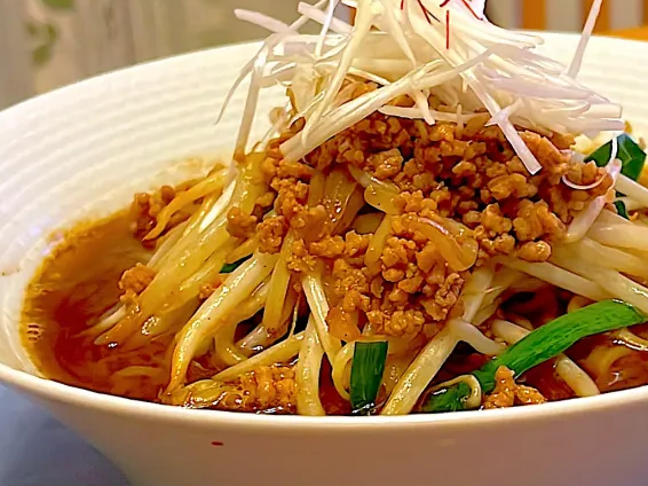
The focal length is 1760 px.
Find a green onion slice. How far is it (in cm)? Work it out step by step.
Pixel: (539, 350)
Edge pixels: (420, 409), (631, 306)
Span in the image = sqrt((631 - 420)**2 + (409 - 306)**2) = 235 px
True span ~ 4.6 cm
Depth = focal length * true span / span in the image = 1760 * 4.6 / 235 = 34.5 cm
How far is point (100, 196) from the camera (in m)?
0.422
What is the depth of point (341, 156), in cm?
36.0
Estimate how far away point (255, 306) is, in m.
0.369
